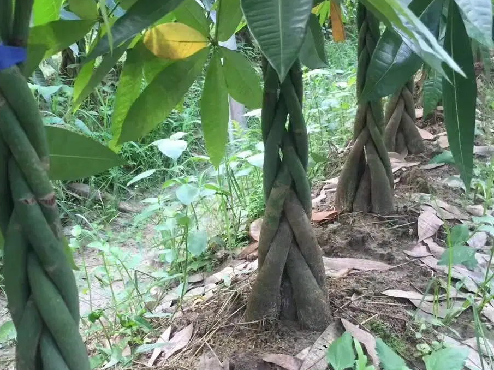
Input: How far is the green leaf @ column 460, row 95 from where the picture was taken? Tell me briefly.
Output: About 89.2cm from the camera.
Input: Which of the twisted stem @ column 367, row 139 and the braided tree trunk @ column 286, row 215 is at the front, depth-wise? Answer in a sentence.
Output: The braided tree trunk is closest.
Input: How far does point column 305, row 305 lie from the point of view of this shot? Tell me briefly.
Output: Close to 107.7cm.
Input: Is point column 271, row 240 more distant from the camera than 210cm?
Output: No.
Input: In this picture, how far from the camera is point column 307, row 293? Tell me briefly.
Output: Roughly 106.8cm from the viewpoint.
